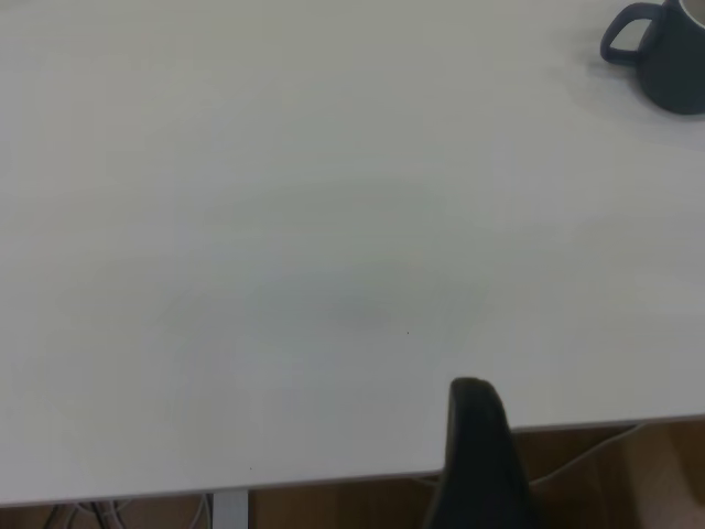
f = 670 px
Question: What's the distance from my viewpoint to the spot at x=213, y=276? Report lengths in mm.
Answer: 506 millimetres

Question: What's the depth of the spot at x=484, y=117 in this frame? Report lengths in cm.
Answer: 56 centimetres

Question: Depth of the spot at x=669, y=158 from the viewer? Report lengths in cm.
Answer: 54 centimetres

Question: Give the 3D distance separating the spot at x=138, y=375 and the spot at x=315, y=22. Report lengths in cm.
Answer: 34 centimetres

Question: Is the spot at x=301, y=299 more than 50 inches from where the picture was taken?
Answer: no

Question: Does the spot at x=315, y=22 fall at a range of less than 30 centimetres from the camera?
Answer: no

